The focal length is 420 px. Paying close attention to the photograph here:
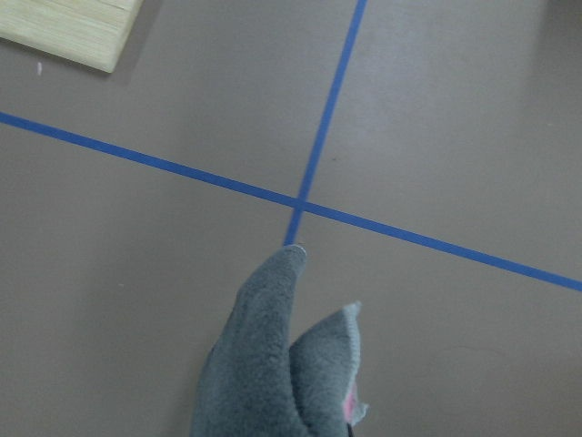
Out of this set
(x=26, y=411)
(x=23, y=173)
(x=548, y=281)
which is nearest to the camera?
(x=26, y=411)

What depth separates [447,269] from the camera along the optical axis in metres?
0.440

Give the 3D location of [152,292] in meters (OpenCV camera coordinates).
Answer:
(-0.137, 0.074, 0.413)

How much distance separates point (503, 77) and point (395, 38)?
129 mm

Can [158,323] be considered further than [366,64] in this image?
No

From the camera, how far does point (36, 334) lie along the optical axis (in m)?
0.400

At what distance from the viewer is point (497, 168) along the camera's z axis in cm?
45.7

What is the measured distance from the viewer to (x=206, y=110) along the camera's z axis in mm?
440

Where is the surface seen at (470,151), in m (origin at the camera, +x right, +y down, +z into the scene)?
(0.194, -0.071, 0.457)

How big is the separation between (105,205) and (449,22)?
1.389 ft

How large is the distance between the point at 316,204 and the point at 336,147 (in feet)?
0.216

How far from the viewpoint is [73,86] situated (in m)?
0.433

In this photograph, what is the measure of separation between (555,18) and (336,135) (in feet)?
0.977

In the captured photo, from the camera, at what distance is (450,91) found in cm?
46.4

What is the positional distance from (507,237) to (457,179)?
0.081m

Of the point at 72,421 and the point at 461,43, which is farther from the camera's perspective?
the point at 461,43

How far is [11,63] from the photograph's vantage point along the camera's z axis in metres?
0.431

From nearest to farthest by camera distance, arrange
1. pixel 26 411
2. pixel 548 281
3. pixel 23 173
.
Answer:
pixel 26 411 → pixel 23 173 → pixel 548 281

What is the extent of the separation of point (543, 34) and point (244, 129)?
0.362 meters

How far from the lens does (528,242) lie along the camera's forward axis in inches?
17.71

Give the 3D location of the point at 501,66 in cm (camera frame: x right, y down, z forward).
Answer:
(23.5, -16.9, 47.2)

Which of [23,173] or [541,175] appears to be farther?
[541,175]

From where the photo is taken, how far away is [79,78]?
434mm
